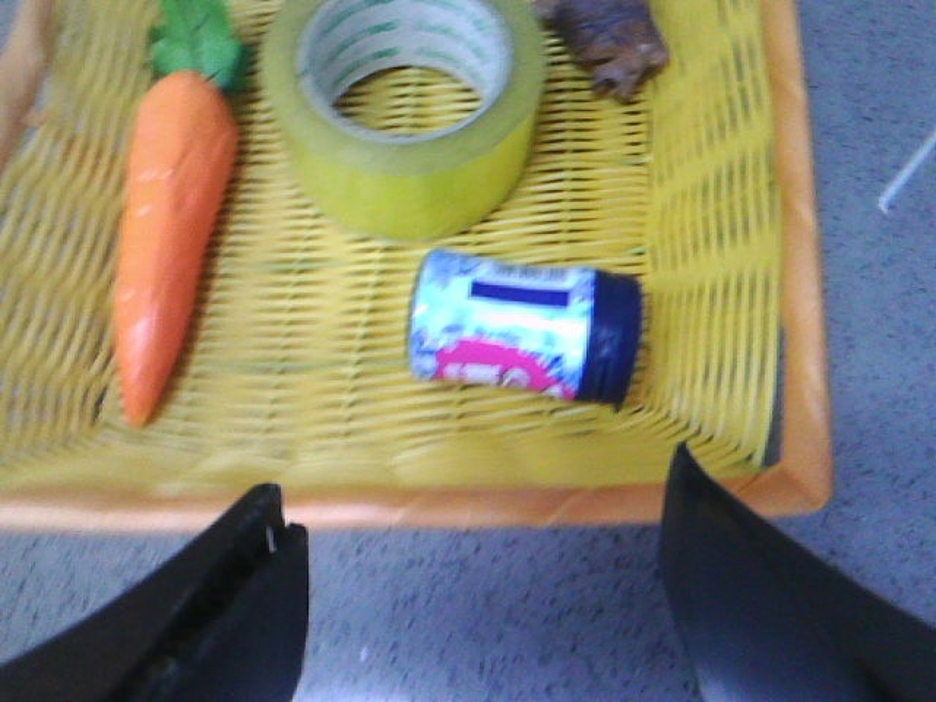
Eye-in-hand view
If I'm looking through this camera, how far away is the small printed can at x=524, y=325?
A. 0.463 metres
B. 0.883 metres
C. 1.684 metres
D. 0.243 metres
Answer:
D
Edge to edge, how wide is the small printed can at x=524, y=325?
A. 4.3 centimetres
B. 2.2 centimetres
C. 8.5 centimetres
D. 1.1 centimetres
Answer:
A
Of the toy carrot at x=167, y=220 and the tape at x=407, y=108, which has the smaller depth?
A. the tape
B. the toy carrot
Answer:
B
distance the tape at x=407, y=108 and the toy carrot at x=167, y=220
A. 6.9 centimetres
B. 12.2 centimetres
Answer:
B
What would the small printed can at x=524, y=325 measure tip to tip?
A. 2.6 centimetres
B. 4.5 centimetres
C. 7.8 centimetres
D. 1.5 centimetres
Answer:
C
